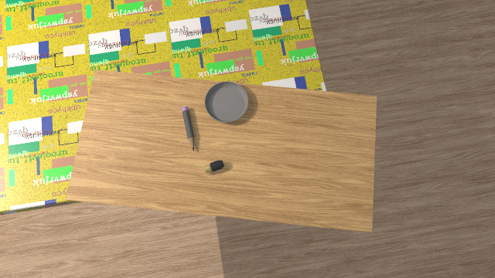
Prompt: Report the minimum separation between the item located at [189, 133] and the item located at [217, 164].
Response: approx. 40 millimeters

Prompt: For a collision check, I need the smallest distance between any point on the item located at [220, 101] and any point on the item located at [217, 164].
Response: approx. 81 millimeters

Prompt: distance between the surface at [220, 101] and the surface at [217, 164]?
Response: approx. 142 millimeters

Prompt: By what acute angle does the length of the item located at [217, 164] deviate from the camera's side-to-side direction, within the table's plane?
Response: approx. 19 deg

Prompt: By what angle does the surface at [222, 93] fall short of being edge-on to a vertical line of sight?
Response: approx. 90 deg

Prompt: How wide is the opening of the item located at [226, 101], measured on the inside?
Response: approx. 90 millimeters

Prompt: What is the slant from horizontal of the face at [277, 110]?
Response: approx. 0 deg

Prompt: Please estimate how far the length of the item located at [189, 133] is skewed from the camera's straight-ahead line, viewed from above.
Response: approx. 10 deg

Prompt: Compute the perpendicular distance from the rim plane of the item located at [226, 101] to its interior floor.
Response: approx. 12 millimeters

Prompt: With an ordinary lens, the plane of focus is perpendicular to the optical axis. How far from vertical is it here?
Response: approx. 72 deg

